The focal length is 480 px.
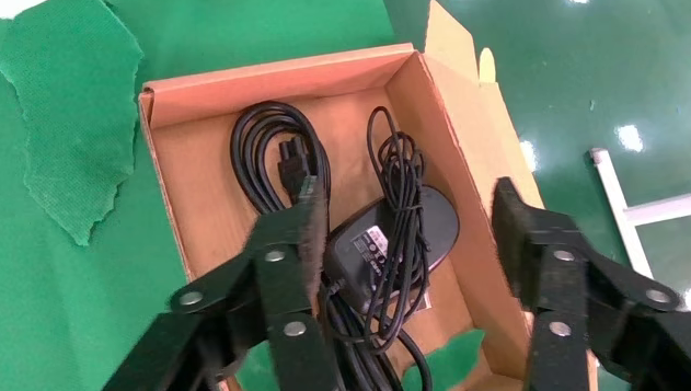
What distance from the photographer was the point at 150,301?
0.27 metres

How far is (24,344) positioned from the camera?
0.803 ft

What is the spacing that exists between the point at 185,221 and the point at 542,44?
149.6 cm

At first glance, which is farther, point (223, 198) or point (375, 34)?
point (375, 34)

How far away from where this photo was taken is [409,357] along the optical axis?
323 millimetres

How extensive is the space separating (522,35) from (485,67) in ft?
3.83

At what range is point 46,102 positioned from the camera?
272 mm

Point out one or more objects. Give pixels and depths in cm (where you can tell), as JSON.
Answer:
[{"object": "power adapter", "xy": [393, 236], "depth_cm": 29.2}, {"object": "power cord", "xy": [294, 170]}]

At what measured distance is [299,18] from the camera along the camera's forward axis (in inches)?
13.91

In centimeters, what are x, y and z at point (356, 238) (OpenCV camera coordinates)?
(0.7, 2.6, 29.4)

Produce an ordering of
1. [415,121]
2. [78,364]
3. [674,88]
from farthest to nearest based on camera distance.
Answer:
[674,88] → [415,121] → [78,364]

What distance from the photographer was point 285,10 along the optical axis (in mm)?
349

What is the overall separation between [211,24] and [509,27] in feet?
4.38

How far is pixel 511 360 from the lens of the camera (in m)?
0.33

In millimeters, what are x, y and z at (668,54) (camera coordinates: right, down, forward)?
(1272, -556, 1767)

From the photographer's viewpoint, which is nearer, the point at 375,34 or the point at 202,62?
the point at 202,62

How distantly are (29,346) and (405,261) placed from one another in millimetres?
198

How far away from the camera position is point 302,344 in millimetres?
88
